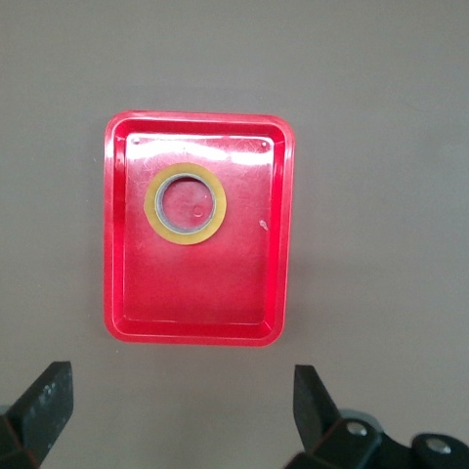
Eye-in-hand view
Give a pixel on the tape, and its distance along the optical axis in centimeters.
(150, 204), 51.8 centimeters
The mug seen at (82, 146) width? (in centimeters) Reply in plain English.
I can't see the mug here.
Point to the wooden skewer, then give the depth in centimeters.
This image doesn't seem to have a wooden skewer in it.
